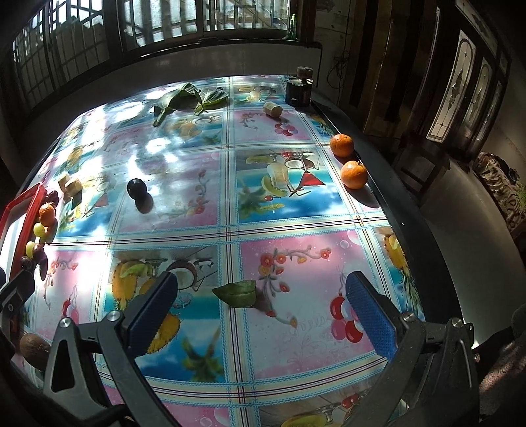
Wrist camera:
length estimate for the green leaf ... 33 mm
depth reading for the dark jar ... 368 mm
